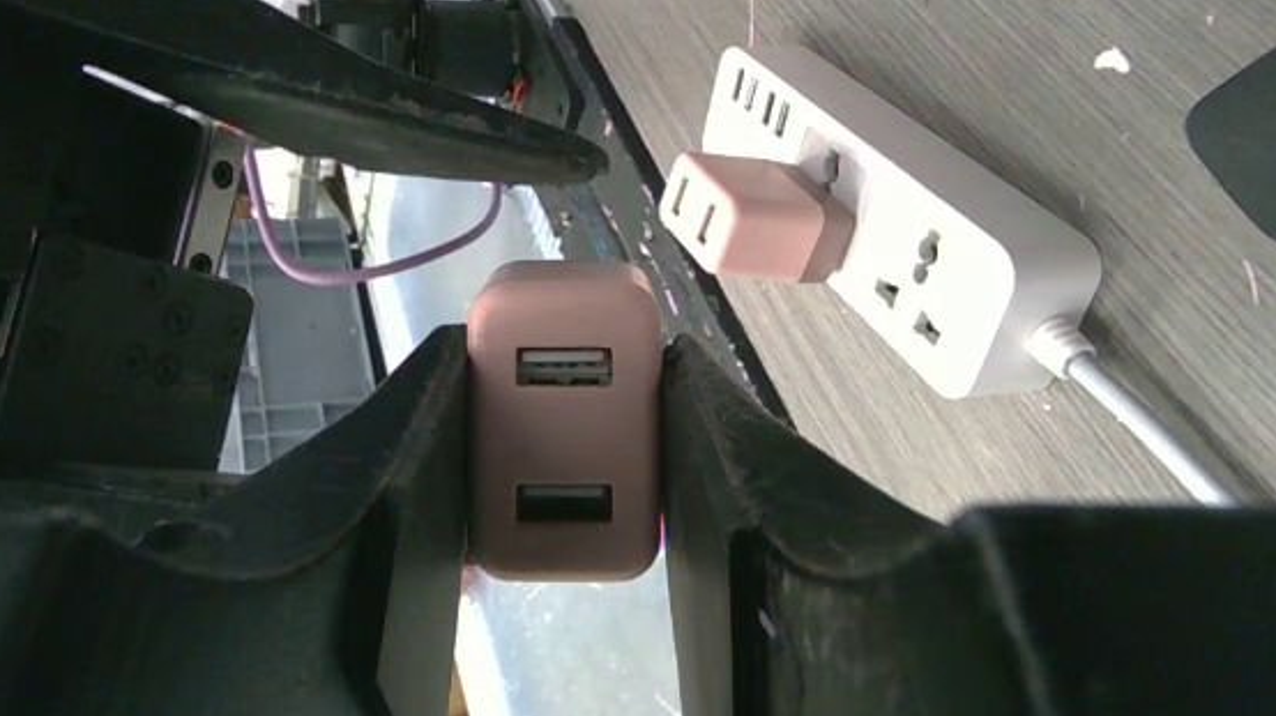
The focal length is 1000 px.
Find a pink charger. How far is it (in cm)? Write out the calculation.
Location: (565, 334)
Opposite edges: (565, 263), (565, 579)
Apparent size = 579 − 263 = 316 px
Actual size ≈ 4.1 cm
Distance from the camera = focal length × actual size / apparent size = 1000 × 4.1 / 316 = 13.0 cm
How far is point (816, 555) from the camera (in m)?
0.065
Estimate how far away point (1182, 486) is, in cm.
24.2
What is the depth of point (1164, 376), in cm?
24.4
